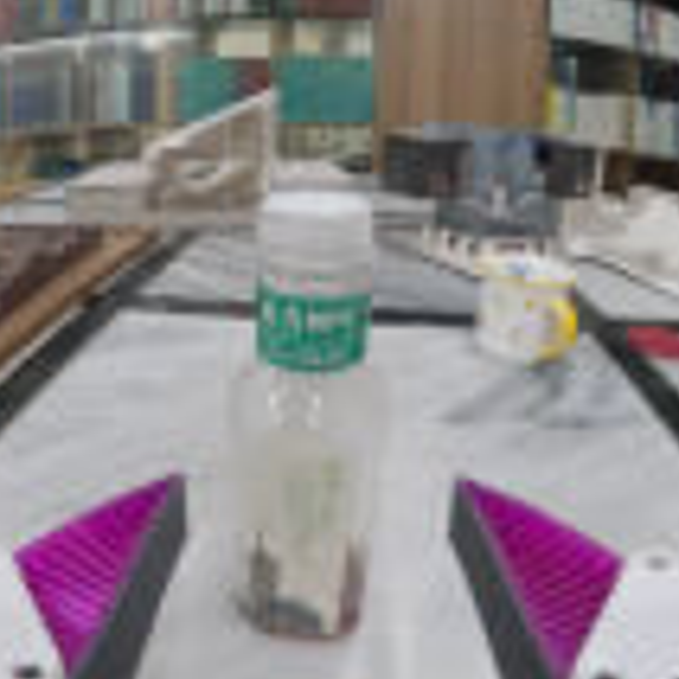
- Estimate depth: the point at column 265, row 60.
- 2.20 m
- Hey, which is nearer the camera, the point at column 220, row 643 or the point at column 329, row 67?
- the point at column 220, row 643
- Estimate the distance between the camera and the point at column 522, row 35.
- 2.10 m
